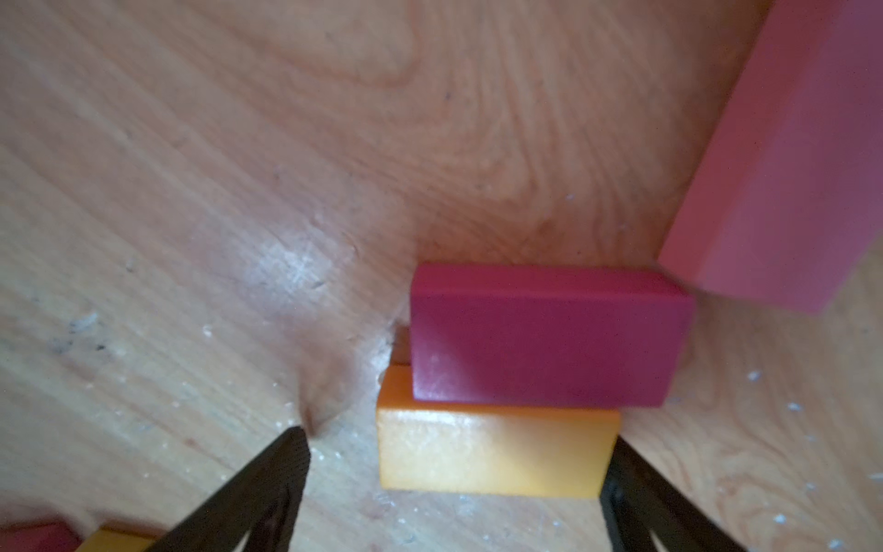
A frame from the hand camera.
**Tell me whether the orange block located at (x=493, y=454) is left or right of the end effector. Answer in a sentence.**
Relative to the gripper, the orange block located at (x=493, y=454) is on the right.

**What depth would a depth sensor at the camera report for the orange block located at (x=493, y=454)? Answer in a sentence.**
Along the camera's viewing axis, the orange block located at (x=493, y=454) is 8.0 centimetres out.

